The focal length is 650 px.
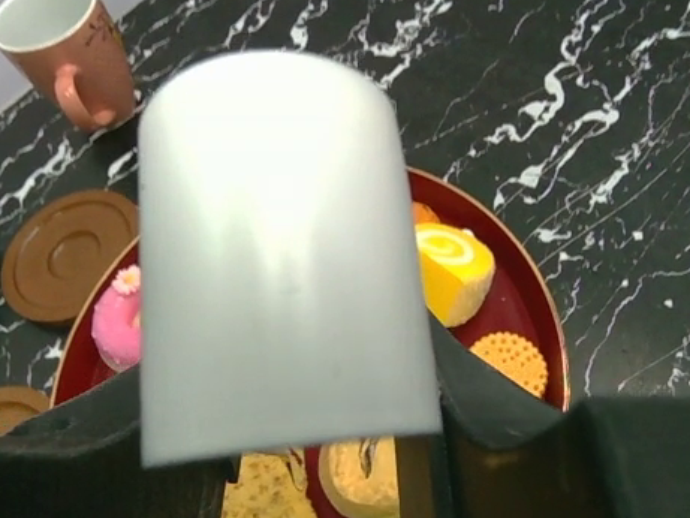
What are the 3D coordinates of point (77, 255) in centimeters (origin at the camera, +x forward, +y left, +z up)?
(47.0, 19.3, 0.3)

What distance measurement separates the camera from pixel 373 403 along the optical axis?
0.260 feet

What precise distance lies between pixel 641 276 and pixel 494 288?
9.0 cm

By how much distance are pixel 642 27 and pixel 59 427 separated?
1.757 ft

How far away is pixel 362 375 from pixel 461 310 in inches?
11.46

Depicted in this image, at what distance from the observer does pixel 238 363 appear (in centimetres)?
7.7

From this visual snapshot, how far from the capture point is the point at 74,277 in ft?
1.506

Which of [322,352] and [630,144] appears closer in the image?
[322,352]

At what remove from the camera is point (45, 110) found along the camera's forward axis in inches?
22.38

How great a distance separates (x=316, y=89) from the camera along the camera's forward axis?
9.2 cm

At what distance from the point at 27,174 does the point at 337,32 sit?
285 mm

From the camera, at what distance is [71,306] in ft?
1.462

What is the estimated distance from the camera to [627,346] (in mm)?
374

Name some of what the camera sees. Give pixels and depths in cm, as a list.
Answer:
- pinkish cup [71,44]: 45.2 cm

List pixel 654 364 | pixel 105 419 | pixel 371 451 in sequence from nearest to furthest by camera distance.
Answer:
pixel 105 419 < pixel 371 451 < pixel 654 364

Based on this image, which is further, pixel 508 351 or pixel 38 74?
pixel 38 74

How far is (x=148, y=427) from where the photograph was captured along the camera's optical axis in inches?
3.02

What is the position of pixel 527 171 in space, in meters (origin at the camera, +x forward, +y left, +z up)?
(0.446, -0.127, 0.061)
